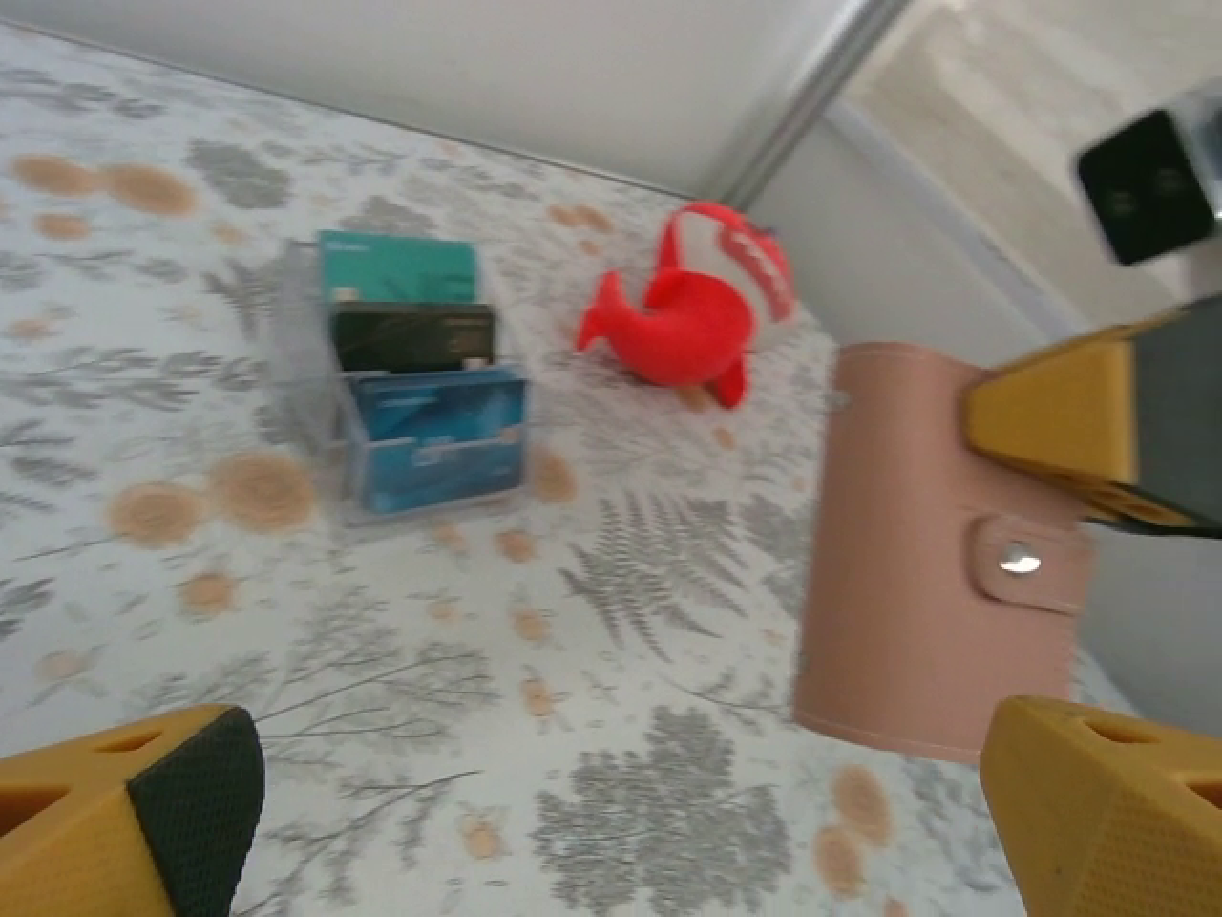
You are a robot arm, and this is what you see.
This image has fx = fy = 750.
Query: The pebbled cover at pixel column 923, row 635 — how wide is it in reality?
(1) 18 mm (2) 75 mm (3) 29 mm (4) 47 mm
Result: 2
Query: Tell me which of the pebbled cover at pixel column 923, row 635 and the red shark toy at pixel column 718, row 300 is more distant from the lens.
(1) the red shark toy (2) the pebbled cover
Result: 1
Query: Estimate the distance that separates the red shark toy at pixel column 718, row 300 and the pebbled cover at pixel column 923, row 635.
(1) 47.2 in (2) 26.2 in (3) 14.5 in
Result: 3
